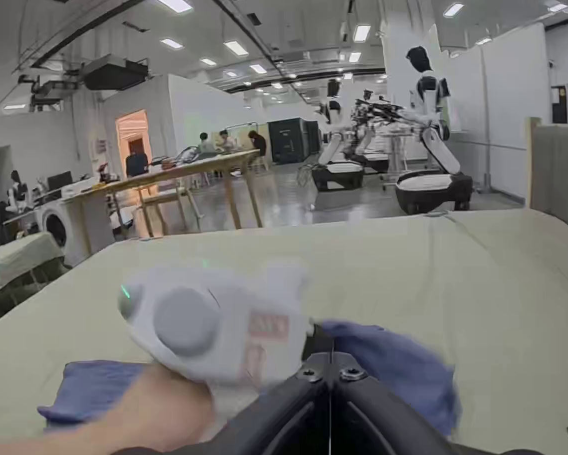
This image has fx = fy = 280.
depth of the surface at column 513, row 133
83.0 in
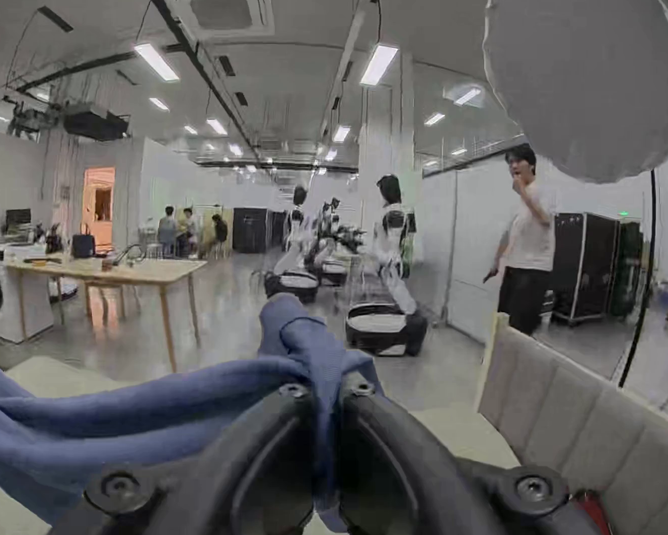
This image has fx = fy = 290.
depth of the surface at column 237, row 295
161.9 in
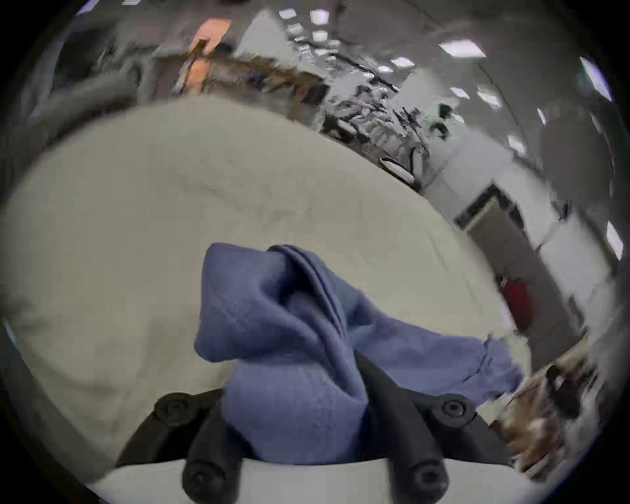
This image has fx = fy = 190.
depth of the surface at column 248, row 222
9.5 in
